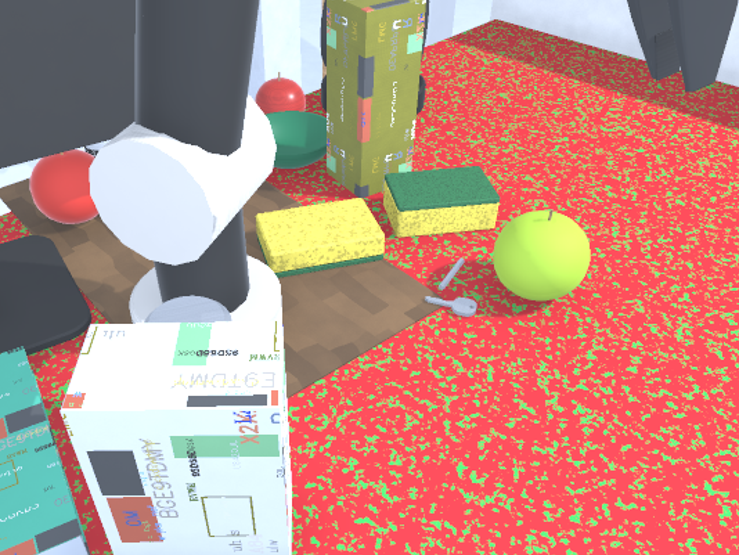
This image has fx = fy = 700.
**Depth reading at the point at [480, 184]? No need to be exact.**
73 centimetres

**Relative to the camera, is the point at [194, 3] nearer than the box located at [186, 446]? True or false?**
false

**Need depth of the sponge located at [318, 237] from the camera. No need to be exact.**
66 centimetres

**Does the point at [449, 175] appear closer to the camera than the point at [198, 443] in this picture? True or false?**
false

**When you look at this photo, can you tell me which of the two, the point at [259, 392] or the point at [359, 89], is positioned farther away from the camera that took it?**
the point at [359, 89]

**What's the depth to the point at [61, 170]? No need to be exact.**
67 centimetres

